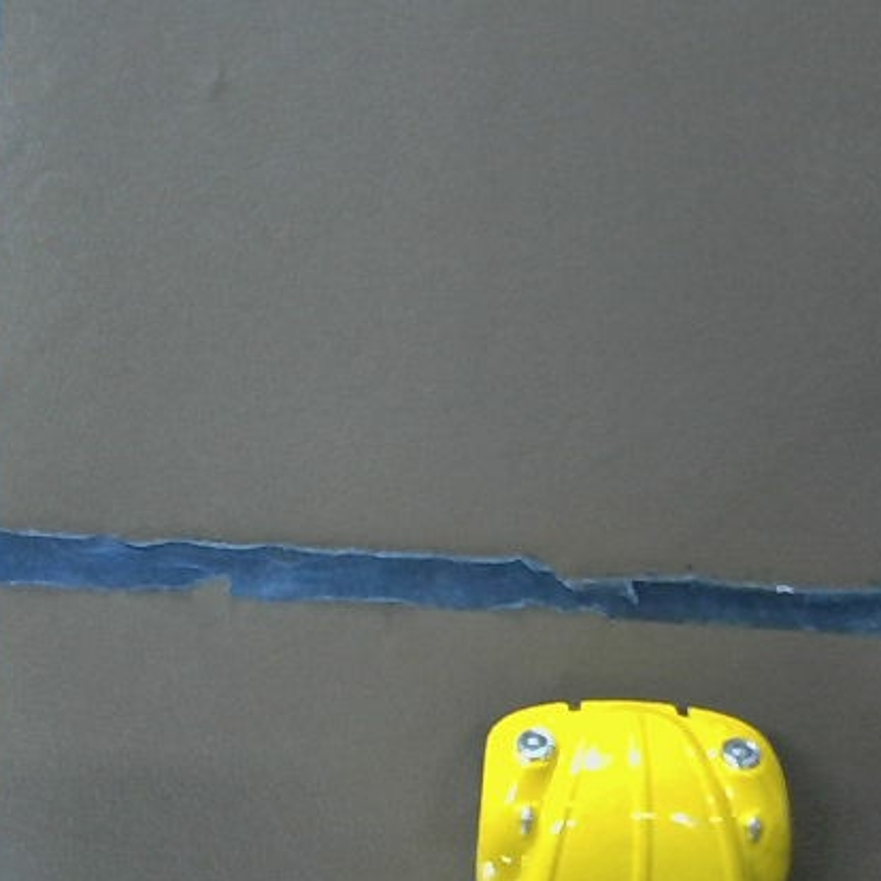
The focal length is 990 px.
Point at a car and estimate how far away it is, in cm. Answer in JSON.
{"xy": [630, 818], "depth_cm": 14.6}
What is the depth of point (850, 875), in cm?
17.1
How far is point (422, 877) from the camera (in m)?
0.17
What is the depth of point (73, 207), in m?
0.17
